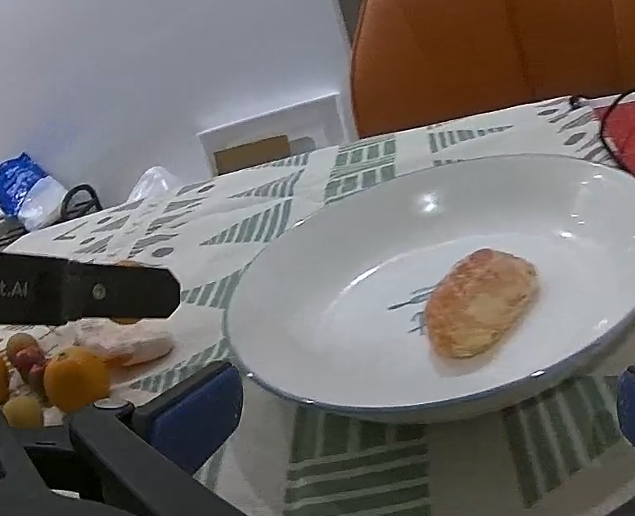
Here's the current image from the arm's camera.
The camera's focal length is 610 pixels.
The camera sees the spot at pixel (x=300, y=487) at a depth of 22.1 centimeters.
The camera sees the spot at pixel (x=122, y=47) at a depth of 179.4 centimeters.
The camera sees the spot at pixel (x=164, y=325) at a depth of 37.1 centimeters.
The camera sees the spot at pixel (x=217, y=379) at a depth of 12.7 centimeters.
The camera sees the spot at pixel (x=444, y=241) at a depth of 33.4 centimeters.
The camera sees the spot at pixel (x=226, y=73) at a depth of 178.2 centimeters.
